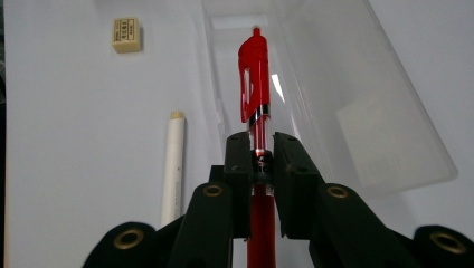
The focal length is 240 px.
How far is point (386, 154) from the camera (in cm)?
14.1
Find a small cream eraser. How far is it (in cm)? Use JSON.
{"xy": [125, 38], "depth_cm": 22.3}
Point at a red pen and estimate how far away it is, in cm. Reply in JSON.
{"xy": [254, 50], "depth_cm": 10.8}
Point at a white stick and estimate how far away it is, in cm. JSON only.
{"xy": [173, 165], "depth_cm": 18.1}
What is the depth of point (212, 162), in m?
0.193
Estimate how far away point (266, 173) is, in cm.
9.0
